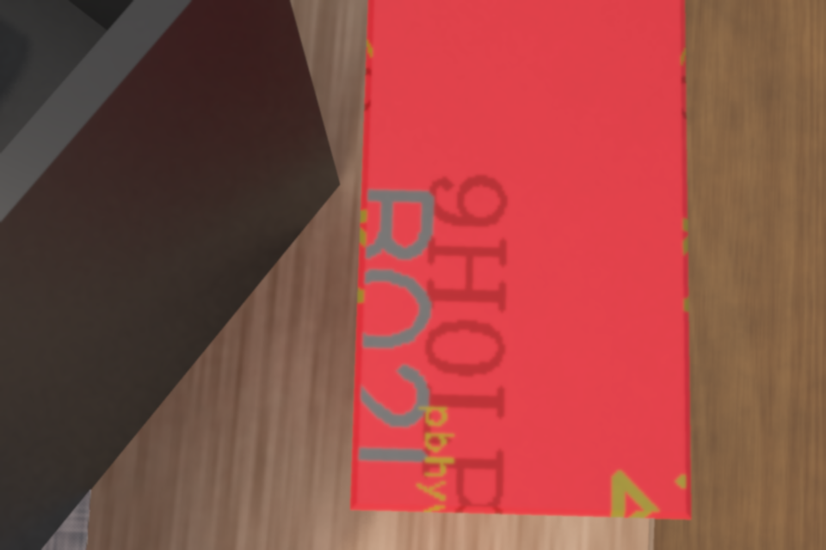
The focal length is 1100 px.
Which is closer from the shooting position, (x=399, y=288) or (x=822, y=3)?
(x=399, y=288)

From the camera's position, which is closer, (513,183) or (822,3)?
(513,183)

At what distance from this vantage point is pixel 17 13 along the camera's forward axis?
338 mm

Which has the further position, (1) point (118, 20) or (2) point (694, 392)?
(2) point (694, 392)

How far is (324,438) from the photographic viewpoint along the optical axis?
1.051 feet

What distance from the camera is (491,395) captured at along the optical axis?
0.126 meters

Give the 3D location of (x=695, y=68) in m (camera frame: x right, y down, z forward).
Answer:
(0.266, -0.195, 1.034)

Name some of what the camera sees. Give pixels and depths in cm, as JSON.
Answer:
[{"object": "box", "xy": [524, 260], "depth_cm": 12.9}]

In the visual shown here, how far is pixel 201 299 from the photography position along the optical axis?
0.282m

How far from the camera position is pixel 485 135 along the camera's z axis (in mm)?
131

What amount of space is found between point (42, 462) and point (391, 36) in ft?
0.545

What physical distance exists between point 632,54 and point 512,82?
0.049 ft

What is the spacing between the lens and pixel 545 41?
0.437 ft

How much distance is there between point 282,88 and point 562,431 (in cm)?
12.3

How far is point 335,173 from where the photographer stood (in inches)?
12.46

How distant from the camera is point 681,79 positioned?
132 millimetres

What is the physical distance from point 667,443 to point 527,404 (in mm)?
17

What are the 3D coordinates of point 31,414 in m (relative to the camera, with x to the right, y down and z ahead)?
(-0.079, 0.029, 0.226)
